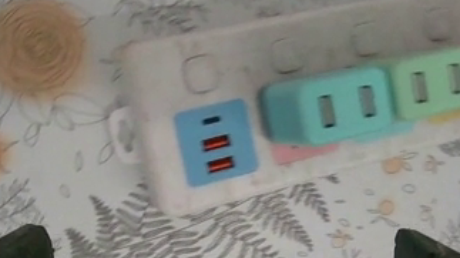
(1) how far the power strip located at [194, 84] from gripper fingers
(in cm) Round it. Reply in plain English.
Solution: Something like 11 centimetres.
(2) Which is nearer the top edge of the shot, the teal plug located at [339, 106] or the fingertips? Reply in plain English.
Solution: The teal plug located at [339, 106] is nearer the top of the shot than the fingertips.
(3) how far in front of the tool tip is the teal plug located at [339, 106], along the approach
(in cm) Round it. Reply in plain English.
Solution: Looks like 8 centimetres.
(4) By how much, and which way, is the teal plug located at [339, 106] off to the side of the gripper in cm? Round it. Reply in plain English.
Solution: Around 5 centimetres right.
